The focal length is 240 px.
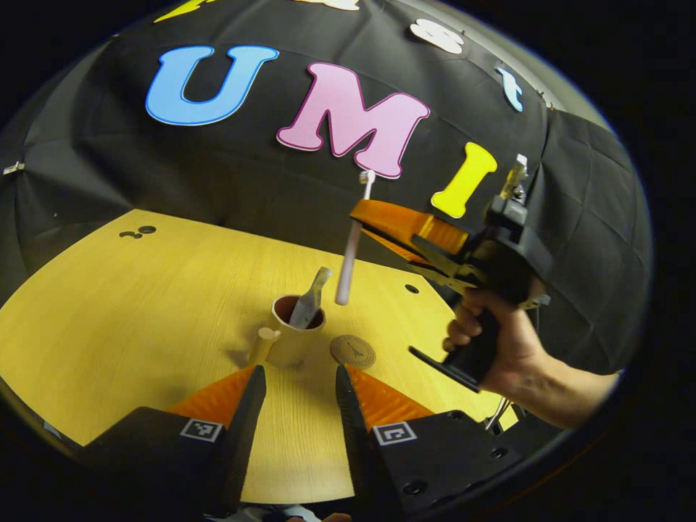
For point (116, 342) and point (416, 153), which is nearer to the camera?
point (116, 342)

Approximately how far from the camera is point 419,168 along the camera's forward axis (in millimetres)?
599

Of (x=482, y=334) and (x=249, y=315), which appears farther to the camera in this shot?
(x=249, y=315)

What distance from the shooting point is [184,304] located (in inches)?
12.69

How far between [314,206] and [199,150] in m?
0.370

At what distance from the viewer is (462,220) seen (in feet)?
2.413

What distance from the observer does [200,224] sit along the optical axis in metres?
0.587

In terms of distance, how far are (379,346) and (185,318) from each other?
14.48 inches

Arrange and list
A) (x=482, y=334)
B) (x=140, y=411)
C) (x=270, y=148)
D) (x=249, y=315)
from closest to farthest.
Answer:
(x=140, y=411), (x=482, y=334), (x=249, y=315), (x=270, y=148)

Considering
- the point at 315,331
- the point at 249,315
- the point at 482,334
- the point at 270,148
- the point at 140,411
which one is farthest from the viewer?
the point at 270,148

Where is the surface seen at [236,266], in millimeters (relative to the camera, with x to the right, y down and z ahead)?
(-253, 13, 488)

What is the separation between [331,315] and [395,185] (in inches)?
17.17

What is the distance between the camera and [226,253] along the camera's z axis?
519 millimetres

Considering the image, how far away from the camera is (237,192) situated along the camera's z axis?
0.563 m

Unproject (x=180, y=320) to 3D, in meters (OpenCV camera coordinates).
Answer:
(-0.263, 0.109, 0.288)

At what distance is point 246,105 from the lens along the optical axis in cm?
40.3

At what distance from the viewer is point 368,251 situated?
2.551ft

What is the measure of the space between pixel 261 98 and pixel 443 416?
2.168 feet

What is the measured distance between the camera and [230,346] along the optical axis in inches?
11.66

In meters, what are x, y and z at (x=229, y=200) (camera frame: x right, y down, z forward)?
(-0.326, -0.199, 0.574)

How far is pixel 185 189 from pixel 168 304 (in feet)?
1.376

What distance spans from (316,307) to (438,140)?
2.010ft

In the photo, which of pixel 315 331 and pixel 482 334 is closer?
pixel 482 334
